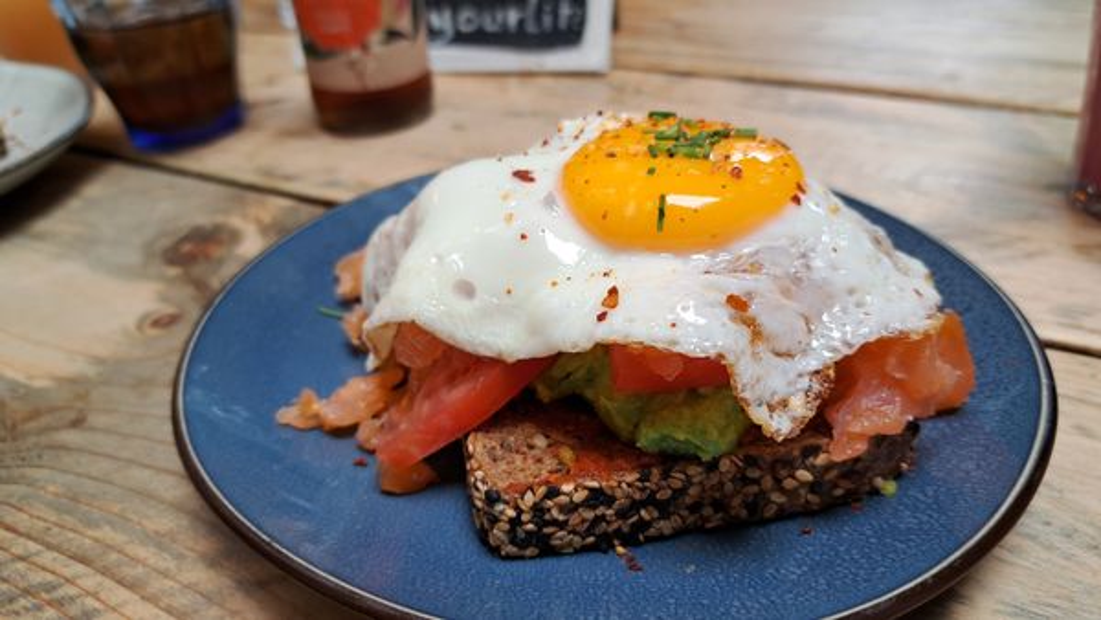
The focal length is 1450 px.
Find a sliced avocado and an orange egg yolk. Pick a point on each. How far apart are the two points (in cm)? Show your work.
Sliced avocado: at (648, 411), depth: about 28.5 cm
Orange egg yolk: at (679, 184), depth: about 28.9 cm
Difference in the image plane: about 4.6 cm
Depth difference = 28.9 - 28.5 = 0.4 cm
Straight-line distance = sqrt(difference in the image plane^2 + depth difference^2) = sqrt(4.6^2 + 0.4^2) = 4.6 cm
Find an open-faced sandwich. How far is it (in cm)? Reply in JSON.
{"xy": [643, 338], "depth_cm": 27.3}
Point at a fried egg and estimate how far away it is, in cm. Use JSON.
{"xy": [650, 257], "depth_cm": 28.7}
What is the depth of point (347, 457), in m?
0.30
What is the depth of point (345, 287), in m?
0.36
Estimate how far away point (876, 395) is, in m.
0.28
